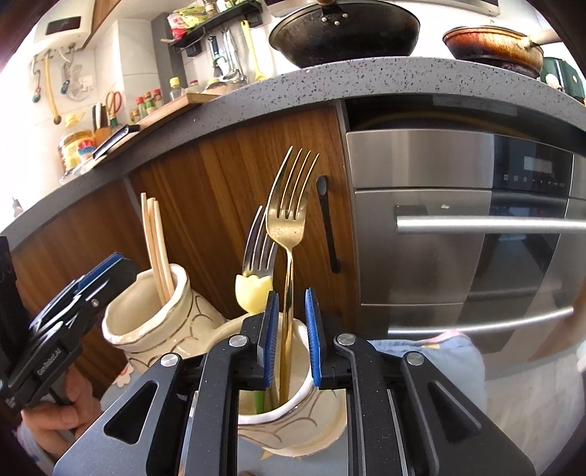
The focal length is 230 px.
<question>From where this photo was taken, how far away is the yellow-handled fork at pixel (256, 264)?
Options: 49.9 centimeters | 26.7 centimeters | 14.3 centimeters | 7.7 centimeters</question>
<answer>14.3 centimeters</answer>
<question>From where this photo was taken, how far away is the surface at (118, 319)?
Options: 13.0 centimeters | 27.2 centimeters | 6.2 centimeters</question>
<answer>13.0 centimeters</answer>
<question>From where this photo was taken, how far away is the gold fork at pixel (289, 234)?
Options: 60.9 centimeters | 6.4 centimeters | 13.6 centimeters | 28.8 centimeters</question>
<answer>13.6 centimeters</answer>
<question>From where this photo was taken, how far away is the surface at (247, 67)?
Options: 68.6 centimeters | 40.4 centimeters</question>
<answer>68.6 centimeters</answer>
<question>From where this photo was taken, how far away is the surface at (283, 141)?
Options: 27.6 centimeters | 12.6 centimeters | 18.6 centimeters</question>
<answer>27.6 centimeters</answer>
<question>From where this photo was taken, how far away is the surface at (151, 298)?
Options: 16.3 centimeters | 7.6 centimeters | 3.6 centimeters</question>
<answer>16.3 centimeters</answer>
